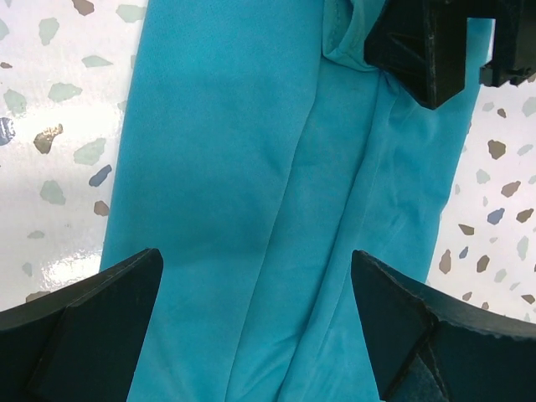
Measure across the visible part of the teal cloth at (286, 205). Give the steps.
True size ≈ 23.3 cm
Edges: (115, 176), (436, 232)
Size in the image = √((436 − 115)² + (232 − 176)²) = 326 px
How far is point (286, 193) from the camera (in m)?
0.22
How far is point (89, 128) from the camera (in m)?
0.19
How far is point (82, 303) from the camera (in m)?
0.09
